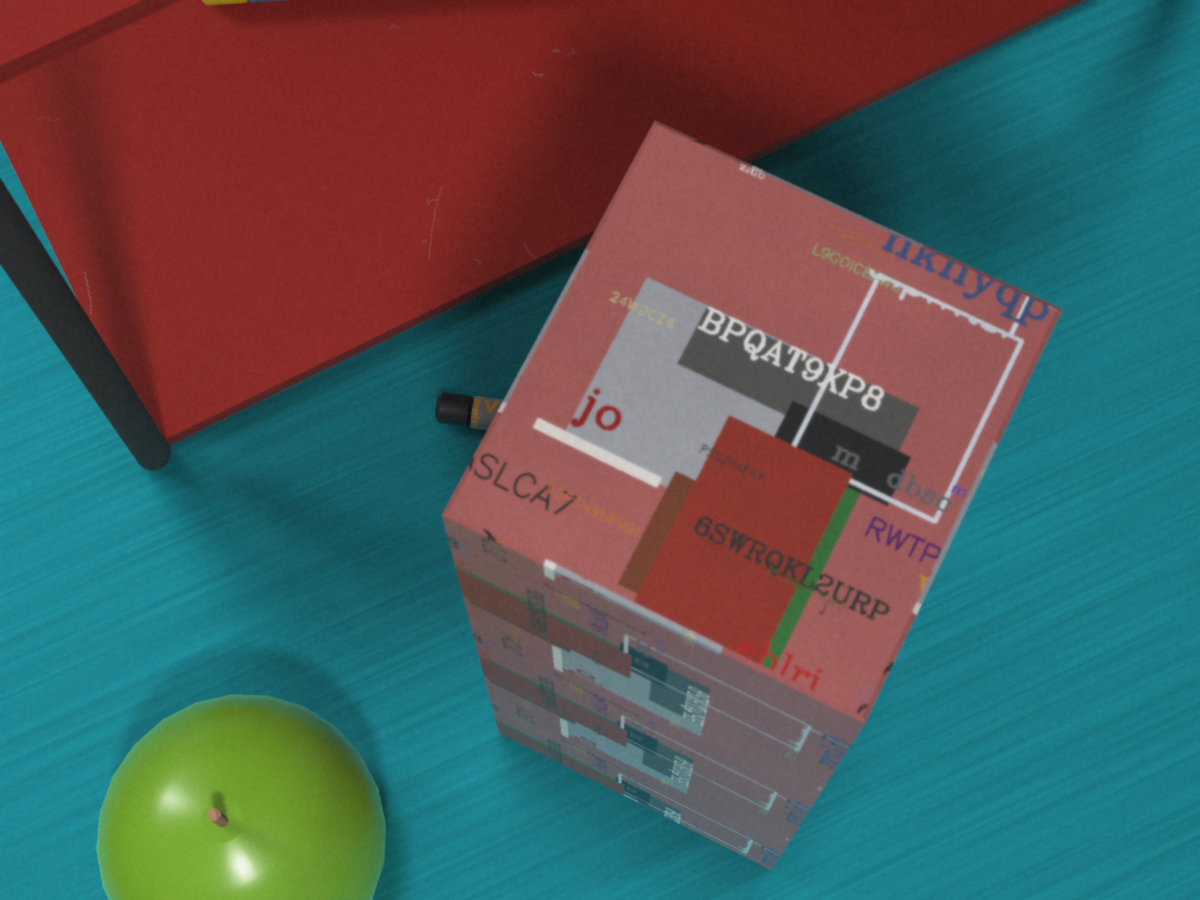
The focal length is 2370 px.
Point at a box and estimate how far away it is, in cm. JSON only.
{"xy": [729, 487], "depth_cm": 34.7}
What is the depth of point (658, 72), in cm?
57.6
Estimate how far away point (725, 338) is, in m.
0.35
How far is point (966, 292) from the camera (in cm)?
35.6
